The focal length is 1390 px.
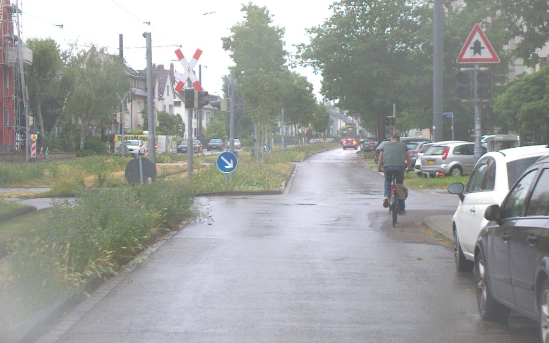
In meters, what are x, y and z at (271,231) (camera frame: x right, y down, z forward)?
(-0.10, 1.69, 39.31)

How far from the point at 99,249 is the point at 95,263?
168 mm

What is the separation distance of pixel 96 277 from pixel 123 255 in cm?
228

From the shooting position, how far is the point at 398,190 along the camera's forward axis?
84.8 ft

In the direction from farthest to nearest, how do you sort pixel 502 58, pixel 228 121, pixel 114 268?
1. pixel 228 121
2. pixel 502 58
3. pixel 114 268

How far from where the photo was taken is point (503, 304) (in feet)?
39.1

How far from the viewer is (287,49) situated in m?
51.9

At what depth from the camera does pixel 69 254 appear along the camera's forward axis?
1266cm

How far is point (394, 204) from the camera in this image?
25491 mm

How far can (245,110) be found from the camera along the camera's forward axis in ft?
143

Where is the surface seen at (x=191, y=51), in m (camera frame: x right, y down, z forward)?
(-2.35, -3.38, 39.55)

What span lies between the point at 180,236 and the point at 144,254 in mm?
4360

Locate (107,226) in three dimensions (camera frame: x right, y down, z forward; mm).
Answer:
(-1701, 551, 14147)

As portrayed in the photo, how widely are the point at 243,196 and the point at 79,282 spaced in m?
26.1

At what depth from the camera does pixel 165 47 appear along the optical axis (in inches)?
1550

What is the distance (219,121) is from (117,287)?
987 inches

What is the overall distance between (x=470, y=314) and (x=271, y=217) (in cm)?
2696

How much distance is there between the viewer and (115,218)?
16639mm

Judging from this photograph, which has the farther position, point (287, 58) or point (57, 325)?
point (287, 58)

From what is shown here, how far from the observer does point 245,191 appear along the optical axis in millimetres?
38408

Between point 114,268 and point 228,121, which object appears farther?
point 228,121

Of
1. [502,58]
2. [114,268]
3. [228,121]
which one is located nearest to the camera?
[114,268]
